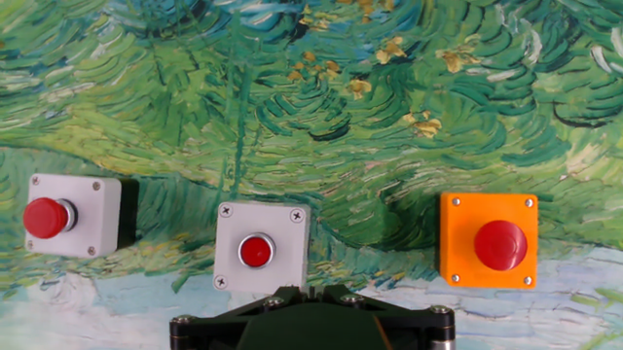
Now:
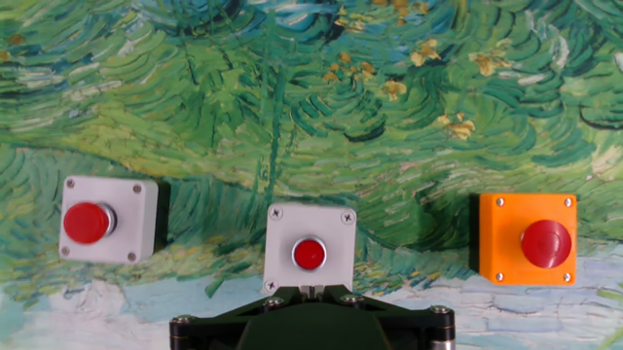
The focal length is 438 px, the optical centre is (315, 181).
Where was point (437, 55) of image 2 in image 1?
[403, 53]
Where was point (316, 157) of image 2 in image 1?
[281, 156]
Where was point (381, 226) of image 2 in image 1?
[345, 224]
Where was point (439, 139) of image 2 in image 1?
[404, 138]
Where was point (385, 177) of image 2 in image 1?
[350, 176]
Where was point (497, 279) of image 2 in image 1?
[453, 280]
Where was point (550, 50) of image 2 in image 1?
[522, 44]
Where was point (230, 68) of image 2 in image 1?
[196, 68]
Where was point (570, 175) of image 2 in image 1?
[543, 175]
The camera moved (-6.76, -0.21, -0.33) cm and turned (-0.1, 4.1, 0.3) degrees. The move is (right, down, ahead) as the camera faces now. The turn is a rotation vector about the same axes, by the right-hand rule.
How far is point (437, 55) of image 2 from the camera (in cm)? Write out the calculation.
Match in image 1: (403, 53)
Lens distortion: small
Without the rotation = (403, 53) rotated by (0.1, -4.1, -0.3) degrees = (370, 53)
Shift in x = 370 - 437 = -67 px
Pixels from centre = 370 - 315 = 55 px
Depth = (focal length · move right - pixels from centre · move ahead) / shift = (438 · (-6.76) - 55 · (-0.33)) / (-67) = (-2960.88 - (-18.15)) / (-67) = -2942.73 / (-67) = 43.9 cm
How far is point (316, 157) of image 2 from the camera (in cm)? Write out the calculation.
Match in image 1: (281, 156)
Lens distortion: small
Without the rotation = (281, 156) rotated by (0.1, -4.1, -0.3) degrees = (249, 155)
Shift in x = 249 - 316 = -67 px
Pixels from centre = 249 - 315 = -66 px
Depth = (focal length · move right - pixels from centre · move ahead) / shift = (438 · (-6.76) - (-66) · (-0.33)) / (-67) = (-2960.88 - 21.78) / (-67) = -2982.66 / (-67) = 44.5 cm
